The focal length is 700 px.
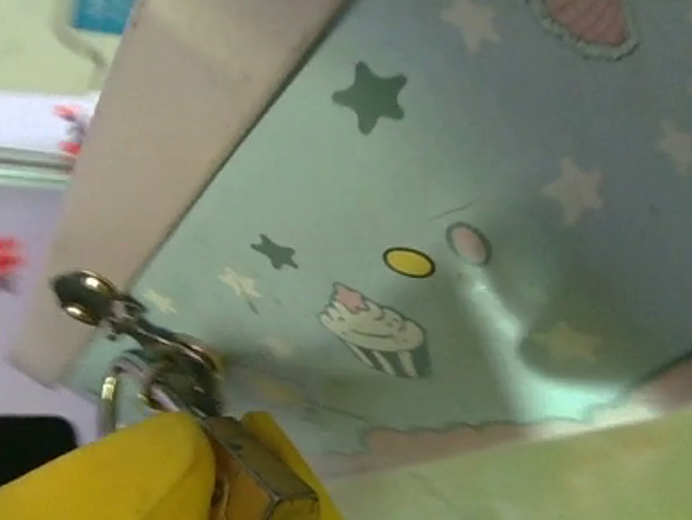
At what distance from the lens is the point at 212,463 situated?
0.098 meters

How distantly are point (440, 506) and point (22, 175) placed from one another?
0.771m

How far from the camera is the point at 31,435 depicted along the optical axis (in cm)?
18.0

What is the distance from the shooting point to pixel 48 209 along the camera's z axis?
0.865 metres

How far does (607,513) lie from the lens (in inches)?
6.95

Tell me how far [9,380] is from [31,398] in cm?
3.1

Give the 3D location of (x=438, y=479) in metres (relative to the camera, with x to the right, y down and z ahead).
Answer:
(0.032, 0.077, 0.238)

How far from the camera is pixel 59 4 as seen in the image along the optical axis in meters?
0.218

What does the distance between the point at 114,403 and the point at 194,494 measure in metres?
0.064

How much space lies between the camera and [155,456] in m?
0.098

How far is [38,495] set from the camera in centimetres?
10.0

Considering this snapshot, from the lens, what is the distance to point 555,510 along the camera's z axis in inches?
7.54

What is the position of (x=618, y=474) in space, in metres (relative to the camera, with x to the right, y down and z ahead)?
(0.070, 0.055, 0.175)

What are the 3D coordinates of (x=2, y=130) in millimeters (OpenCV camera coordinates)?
(-404, -151, 812)

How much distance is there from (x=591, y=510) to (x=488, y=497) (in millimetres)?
41

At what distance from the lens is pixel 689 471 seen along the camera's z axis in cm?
15.8
